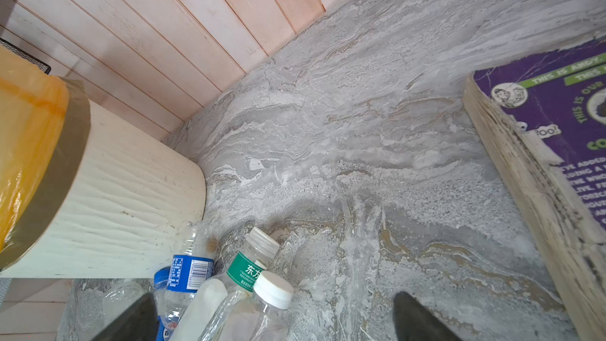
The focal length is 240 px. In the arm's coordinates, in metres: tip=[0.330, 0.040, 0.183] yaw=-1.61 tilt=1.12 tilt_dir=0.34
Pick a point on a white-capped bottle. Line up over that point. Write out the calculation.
White-capped bottle: pixel (244, 329)
Going straight down, the gripper lands at: (385, 310)
Error right in the image ≈ -0.114 m
Error up in the image ≈ -0.013 m
Image right, in the arm's axes = (cos(yaw), sin(yaw)) = (cos(-1.61), sin(-1.61)) = (-0.039, -0.999)
Image up, in the arm's axes = (-sin(yaw), cos(yaw)) = (0.999, -0.039)
Move = error right × image right + error up × image up = -0.114 × (-0.039, -0.999) + (-0.013) × (0.999, -0.039) = (-0.009, 0.114) m
Target = tip + move = (0.330, 0.040) + (-0.009, 0.114) = (0.321, 0.154) m
Distance to move = √((-0.009)² + 0.114²) = 0.114 m
Lined up before moving (within 0.02 m)? 0.114 ≥ 0.02, so no
